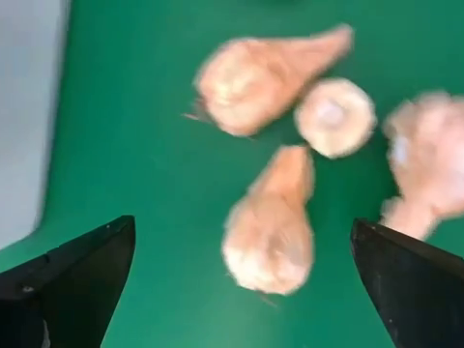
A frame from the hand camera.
Operator: Would a ruler show the garlic near x=334, y=111 as wider than 17 mm?
Robot: yes
Operator: The garlic near x=334, y=111 — depth (millimetres)? No need to be exact.
Robot: approximately 128 mm
